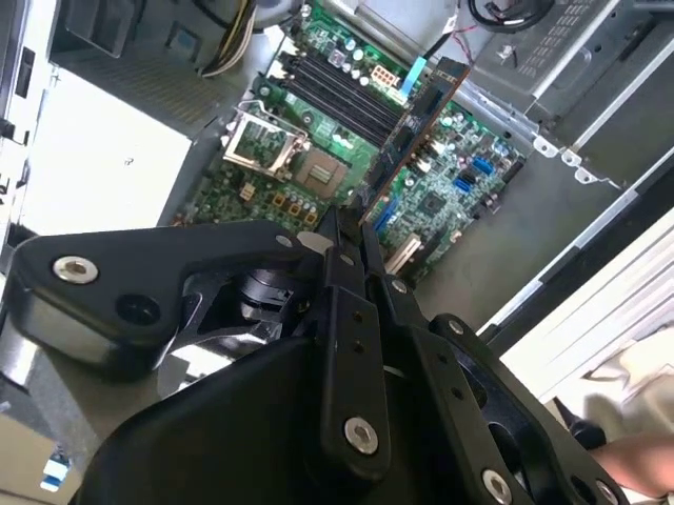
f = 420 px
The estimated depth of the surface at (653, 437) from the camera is 624 mm.
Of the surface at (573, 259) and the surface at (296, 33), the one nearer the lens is the surface at (573, 259).
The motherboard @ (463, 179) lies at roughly 391 mm from the camera.
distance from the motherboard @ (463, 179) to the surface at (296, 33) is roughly 196 mm
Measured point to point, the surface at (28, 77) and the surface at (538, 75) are 284 mm apart.
